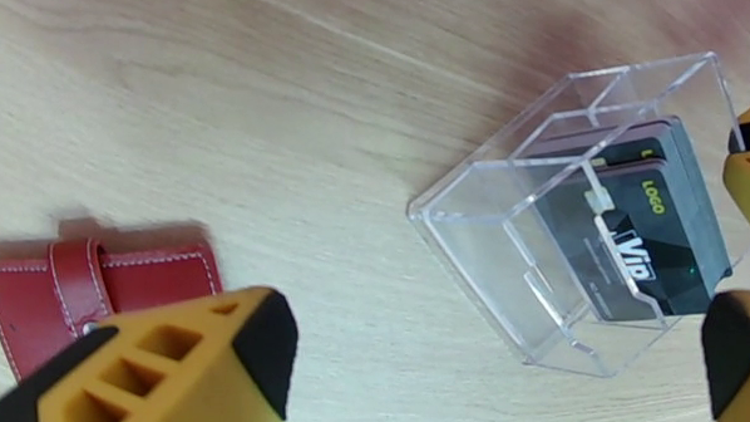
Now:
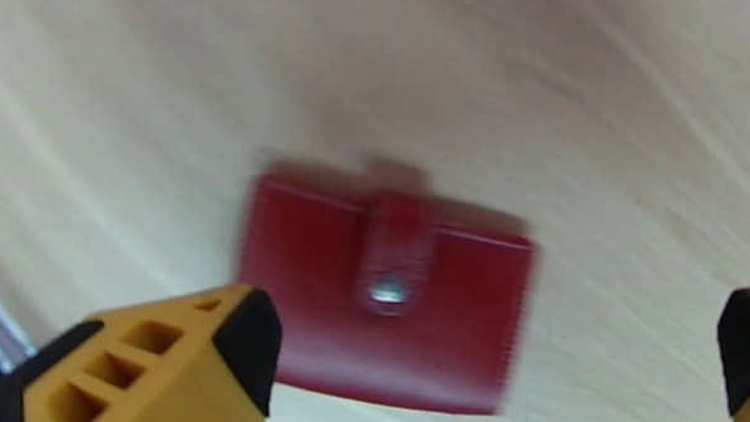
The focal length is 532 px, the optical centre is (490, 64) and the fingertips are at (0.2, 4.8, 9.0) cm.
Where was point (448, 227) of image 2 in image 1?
[122, 259]
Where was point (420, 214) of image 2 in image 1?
[89, 255]
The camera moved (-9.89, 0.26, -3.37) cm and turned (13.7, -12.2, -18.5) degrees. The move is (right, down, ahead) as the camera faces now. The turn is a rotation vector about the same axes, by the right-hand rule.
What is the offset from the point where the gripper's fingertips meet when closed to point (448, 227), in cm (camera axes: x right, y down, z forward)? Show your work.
In image 1: (122, 259)
Lens distortion: too large to triangulate
Depth by eye ≈ 17.5 cm
Right of the camera ≈ -1.4 cm
Down from the camera ≈ 5.6 cm
Offset = (right, down, depth) − fingertips = (-1.4, 5.6, 17.5) − (0.2, 4.8, 9.0) = (-1.6, 0.8, 8.5) cm
Would closing now pinch that exact spot? no
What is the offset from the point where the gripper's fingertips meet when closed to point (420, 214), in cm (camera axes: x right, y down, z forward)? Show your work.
In image 1: (89, 255)
Lens distortion: too large to triangulate
Depth by eye ≈ 16.5 cm
Right of the camera ≈ -2.2 cm
Down from the camera ≈ 4.8 cm
Offset = (right, down, depth) − fingertips = (-2.2, 4.8, 16.5) − (0.2, 4.8, 9.0) = (-2.4, 0.0, 7.5) cm
Would closing now pinch that exact spot? no
